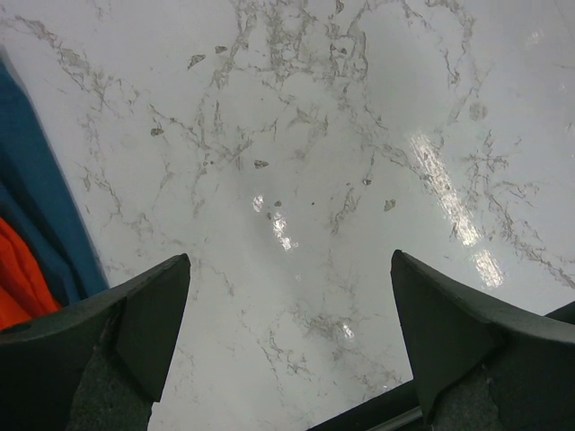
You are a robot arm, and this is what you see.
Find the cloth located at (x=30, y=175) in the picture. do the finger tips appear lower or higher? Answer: The finger tips are lower in the picture.
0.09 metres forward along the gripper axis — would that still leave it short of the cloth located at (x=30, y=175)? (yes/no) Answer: Yes
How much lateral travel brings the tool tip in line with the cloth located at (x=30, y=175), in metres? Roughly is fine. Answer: Should be 0.21 metres left.
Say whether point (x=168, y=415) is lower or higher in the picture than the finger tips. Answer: In the picture, point (x=168, y=415) appears lower than the finger tips.
